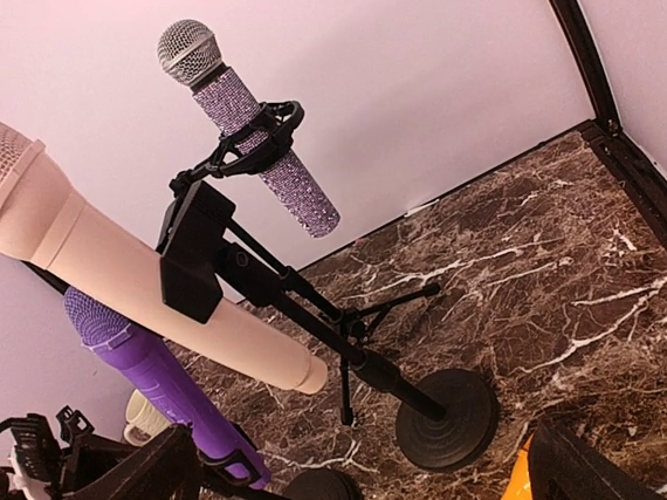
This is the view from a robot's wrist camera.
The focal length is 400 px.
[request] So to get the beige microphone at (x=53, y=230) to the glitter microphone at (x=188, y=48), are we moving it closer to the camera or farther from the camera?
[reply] farther
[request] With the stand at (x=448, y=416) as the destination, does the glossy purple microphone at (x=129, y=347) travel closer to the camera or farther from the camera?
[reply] farther
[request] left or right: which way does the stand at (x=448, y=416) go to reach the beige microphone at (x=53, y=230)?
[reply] left
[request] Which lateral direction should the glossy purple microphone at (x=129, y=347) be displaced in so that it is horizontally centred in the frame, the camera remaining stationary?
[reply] right
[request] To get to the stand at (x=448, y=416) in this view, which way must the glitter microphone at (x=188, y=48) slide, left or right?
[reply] right
